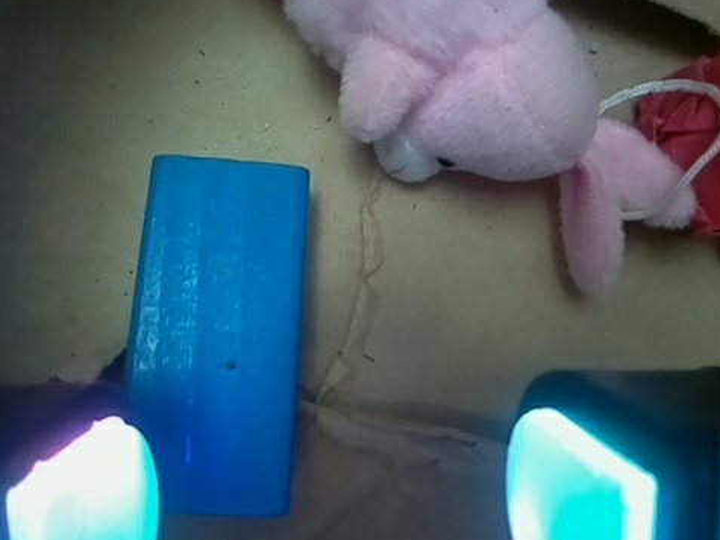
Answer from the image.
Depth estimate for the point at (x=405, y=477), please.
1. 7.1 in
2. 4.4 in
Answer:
2
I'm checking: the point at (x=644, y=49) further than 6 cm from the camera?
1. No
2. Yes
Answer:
2
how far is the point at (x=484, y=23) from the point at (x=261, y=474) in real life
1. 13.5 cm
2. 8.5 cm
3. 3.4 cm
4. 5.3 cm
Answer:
2
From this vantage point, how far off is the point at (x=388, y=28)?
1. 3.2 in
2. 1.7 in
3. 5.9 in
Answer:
1
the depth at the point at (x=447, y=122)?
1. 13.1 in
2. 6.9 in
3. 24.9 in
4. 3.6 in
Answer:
4
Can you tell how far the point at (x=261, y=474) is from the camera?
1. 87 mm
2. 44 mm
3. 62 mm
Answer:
1
